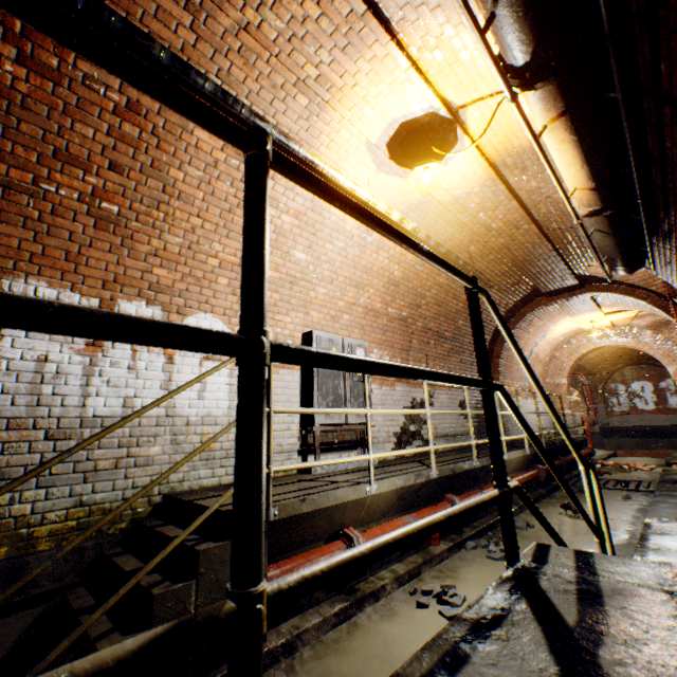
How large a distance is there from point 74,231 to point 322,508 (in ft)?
11.1

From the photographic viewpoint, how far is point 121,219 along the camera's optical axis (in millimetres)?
3336

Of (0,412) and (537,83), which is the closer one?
(537,83)

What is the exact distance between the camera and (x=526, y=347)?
38.4ft

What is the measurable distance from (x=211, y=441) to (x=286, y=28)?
3331 millimetres

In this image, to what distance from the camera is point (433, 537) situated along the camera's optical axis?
407 centimetres

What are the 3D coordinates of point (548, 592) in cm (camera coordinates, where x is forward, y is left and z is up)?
(110, -69, -83)

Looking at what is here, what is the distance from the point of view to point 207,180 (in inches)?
145

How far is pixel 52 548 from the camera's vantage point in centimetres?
268

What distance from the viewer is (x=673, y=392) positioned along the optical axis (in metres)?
22.1

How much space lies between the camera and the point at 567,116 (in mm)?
2367

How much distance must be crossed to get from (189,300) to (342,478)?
8.71 ft

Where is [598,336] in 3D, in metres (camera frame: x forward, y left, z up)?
(13.07, -10.03, 0.06)

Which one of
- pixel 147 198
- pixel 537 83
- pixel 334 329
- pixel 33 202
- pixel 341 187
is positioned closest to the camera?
pixel 537 83

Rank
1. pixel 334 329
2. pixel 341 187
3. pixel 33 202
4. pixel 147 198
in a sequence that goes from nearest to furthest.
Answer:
1. pixel 33 202
2. pixel 147 198
3. pixel 341 187
4. pixel 334 329

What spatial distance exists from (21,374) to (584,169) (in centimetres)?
501

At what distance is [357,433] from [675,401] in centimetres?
2731

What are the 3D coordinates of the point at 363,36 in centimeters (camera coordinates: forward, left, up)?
(287, -21, 256)

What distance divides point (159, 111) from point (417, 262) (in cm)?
445

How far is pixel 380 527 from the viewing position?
3.52m

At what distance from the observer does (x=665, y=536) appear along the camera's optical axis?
4.02 metres

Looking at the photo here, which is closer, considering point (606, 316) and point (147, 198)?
point (147, 198)

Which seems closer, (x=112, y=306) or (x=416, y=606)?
(x=416, y=606)
